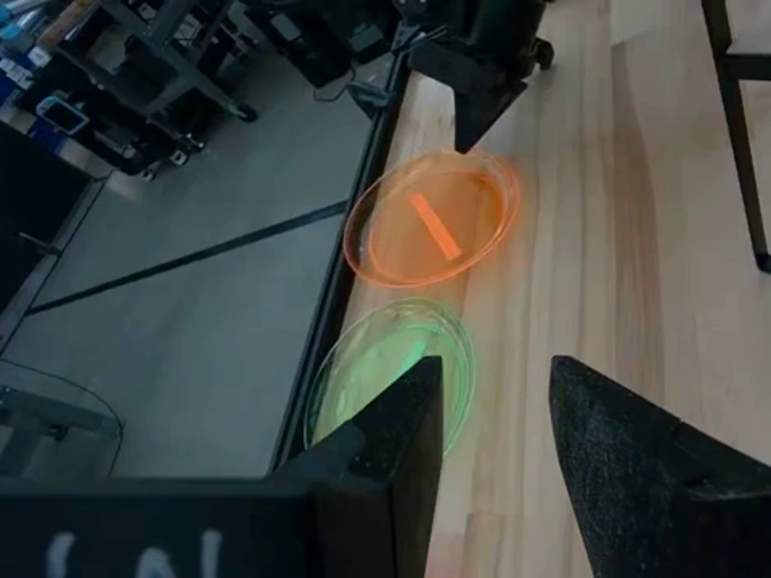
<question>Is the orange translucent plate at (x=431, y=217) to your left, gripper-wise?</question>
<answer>yes</answer>
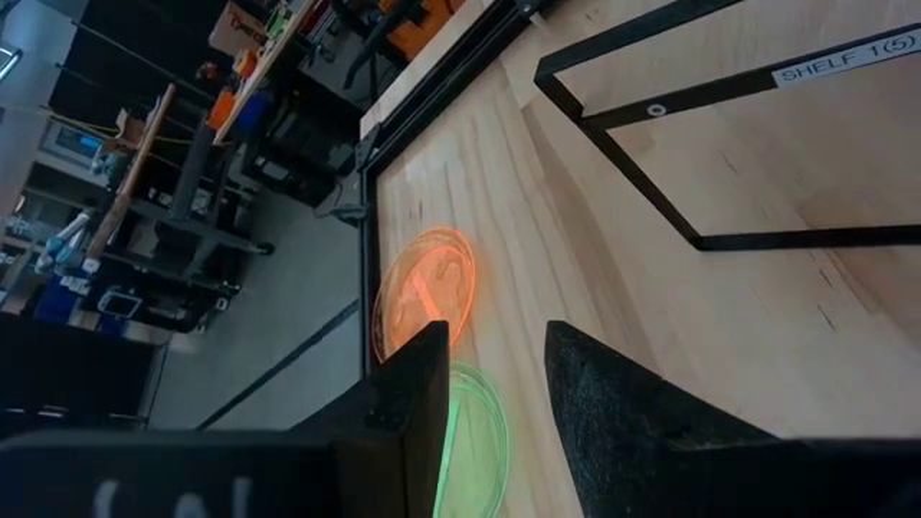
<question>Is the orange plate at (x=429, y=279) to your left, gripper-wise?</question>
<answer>yes</answer>
